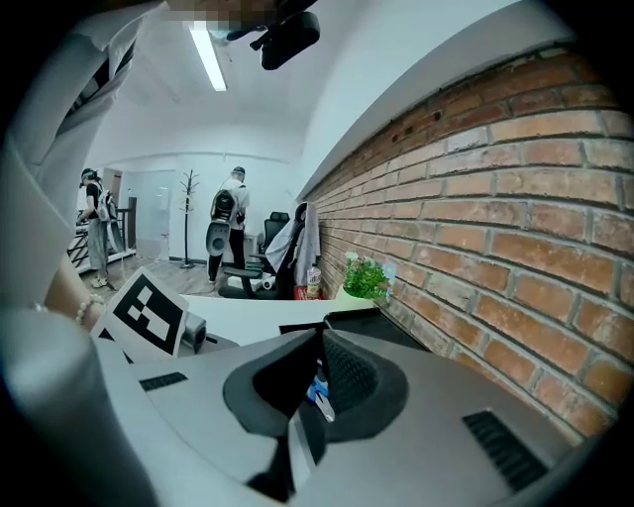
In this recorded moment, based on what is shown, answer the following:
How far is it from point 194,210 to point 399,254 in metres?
3.271

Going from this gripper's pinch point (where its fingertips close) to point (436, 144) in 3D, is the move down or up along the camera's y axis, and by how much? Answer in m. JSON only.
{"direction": "up", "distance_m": 0.360}

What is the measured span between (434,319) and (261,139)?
134.64 inches

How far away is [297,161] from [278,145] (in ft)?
1.644

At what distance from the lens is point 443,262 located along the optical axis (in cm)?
28.5

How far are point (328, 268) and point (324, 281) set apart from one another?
115 millimetres

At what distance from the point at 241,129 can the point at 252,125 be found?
8.84 inches

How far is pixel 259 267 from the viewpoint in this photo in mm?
1259

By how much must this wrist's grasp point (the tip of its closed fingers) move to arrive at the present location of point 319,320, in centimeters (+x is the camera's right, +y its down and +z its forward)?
(0.7, 12.3, 27.2)

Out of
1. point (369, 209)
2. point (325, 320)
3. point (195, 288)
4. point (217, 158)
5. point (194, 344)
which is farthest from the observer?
point (217, 158)

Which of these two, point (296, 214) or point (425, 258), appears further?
point (296, 214)

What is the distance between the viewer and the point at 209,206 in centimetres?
232.7

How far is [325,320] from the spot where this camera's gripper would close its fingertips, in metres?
0.183

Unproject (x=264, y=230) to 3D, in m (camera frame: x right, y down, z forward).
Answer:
(-1.049, -0.464, 2.702)

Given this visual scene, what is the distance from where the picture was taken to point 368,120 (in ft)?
1.455

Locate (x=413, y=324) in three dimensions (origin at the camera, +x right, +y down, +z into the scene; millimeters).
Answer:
(252, 186, 338)

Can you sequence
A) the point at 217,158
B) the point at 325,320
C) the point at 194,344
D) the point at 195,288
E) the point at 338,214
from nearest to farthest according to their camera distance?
the point at 194,344 < the point at 325,320 < the point at 338,214 < the point at 195,288 < the point at 217,158

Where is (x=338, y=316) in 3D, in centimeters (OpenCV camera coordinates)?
(3.8, 12.4, 28.4)

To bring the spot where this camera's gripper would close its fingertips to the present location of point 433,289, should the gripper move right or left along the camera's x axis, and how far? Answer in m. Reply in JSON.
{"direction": "right", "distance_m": 0.280}

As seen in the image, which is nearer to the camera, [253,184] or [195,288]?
[195,288]

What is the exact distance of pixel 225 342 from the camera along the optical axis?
5.86 inches

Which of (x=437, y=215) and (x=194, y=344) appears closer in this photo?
(x=194, y=344)

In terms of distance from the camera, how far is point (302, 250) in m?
1.123

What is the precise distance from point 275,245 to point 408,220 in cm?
109.7

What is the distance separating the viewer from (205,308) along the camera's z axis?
328 mm

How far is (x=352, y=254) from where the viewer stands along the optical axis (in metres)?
0.411

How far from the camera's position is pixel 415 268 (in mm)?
362
